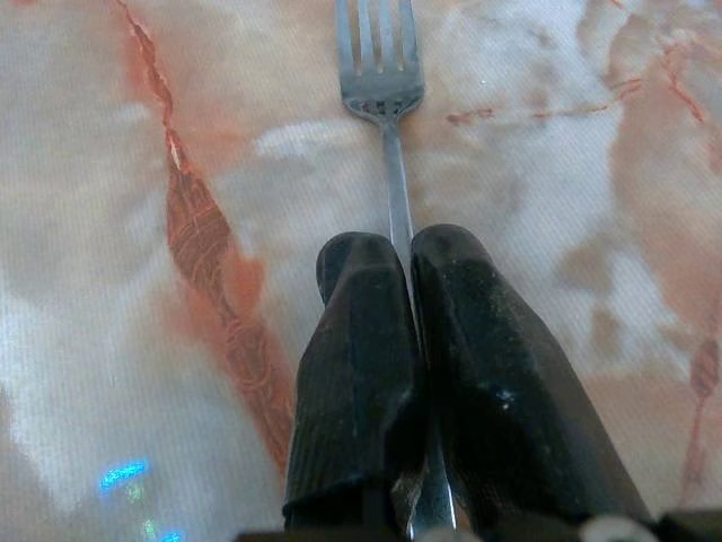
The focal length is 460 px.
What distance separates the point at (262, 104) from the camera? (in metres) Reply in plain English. Measured from the camera, the point at (262, 104) is 0.14 m away.
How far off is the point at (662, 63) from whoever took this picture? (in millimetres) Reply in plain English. From the lens, the point at (662, 63) is about 139 mm away.
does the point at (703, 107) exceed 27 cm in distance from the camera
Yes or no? no
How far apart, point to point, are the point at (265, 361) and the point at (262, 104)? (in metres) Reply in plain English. Measured in 3D, the distance from the point at (265, 361) to the point at (262, 104) is 0.08 m.
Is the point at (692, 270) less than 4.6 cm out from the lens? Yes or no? no
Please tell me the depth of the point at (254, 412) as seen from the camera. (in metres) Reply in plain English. The z-distance from the camera to the point at (254, 412) is 0.10 m.
